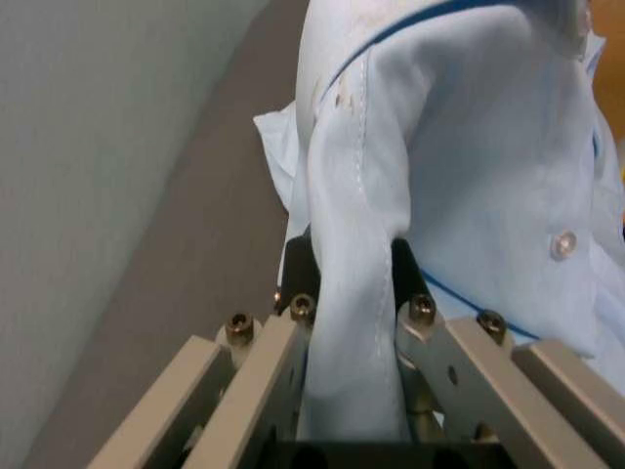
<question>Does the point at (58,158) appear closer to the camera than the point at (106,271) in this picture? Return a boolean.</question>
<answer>true</answer>
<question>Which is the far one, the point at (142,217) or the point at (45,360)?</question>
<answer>the point at (142,217)</answer>
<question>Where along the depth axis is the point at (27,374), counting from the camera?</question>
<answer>401 mm</answer>
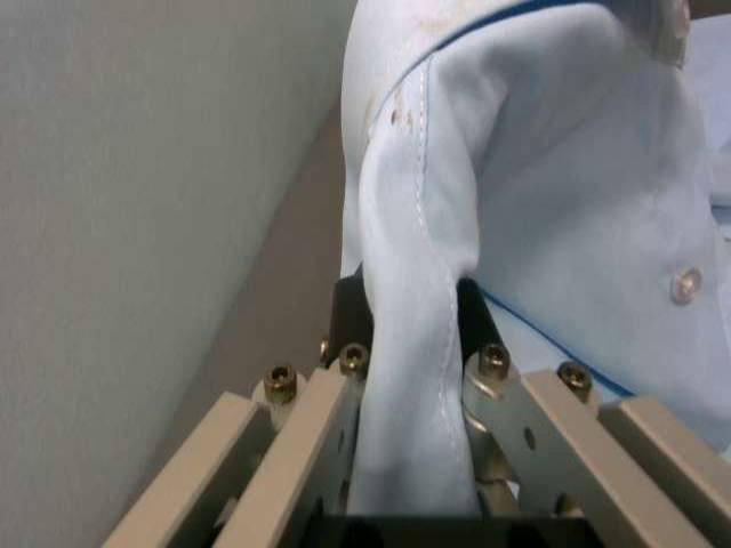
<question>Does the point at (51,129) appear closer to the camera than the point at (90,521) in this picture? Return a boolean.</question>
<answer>true</answer>
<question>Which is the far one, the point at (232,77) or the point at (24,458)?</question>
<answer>the point at (232,77)</answer>
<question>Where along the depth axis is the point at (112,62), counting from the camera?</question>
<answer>405 mm</answer>
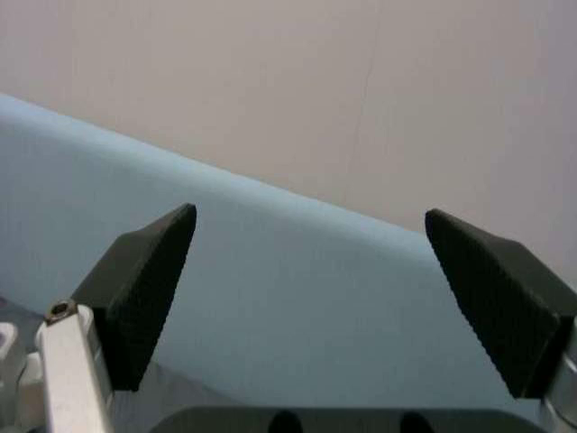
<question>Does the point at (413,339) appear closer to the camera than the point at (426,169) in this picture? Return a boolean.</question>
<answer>true</answer>
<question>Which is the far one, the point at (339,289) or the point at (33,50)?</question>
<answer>the point at (33,50)</answer>
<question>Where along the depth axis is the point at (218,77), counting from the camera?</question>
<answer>722 mm</answer>
